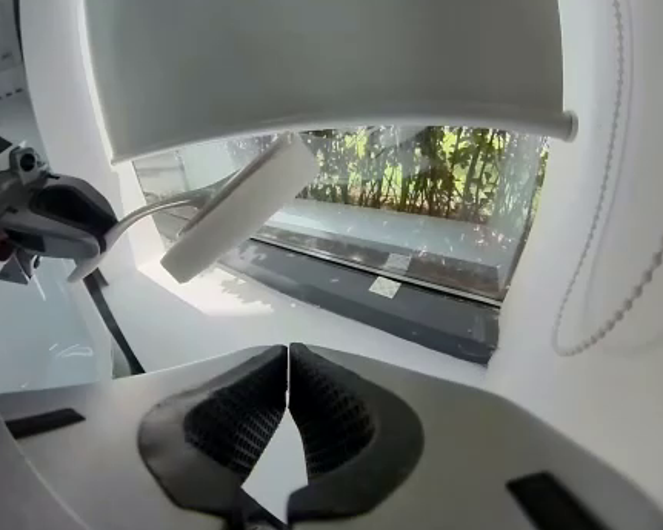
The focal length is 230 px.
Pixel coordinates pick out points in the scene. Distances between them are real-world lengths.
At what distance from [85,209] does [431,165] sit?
46.6cm

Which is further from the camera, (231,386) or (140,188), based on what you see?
(140,188)

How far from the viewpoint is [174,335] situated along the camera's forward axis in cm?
37.8

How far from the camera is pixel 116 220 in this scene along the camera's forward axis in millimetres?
154

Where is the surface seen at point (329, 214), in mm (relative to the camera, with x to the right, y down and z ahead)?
(-2, -110, 501)

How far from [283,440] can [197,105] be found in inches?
17.71

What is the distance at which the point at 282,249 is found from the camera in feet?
1.651

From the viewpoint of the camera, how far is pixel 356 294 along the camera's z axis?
1.276 ft

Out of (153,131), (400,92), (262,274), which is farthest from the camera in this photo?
(262,274)

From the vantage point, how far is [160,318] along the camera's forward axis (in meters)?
0.411

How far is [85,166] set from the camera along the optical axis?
0.356 metres

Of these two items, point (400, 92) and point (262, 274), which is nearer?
point (400, 92)

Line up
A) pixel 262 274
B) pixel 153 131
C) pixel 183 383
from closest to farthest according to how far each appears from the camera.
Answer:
pixel 183 383 → pixel 153 131 → pixel 262 274

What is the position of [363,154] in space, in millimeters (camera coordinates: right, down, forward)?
(65, -200, 400)

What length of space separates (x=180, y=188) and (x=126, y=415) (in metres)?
1.029

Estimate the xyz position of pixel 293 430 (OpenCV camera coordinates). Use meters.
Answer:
(-0.040, 0.211, 0.268)

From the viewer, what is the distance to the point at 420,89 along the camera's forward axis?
5.92 inches

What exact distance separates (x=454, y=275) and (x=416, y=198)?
0.489 feet

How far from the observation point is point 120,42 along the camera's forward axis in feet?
0.584

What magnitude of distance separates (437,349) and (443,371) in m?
0.033

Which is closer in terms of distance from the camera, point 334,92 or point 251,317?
point 334,92

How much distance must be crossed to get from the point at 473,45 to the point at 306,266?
15.86 inches

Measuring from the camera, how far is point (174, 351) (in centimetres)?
35.2
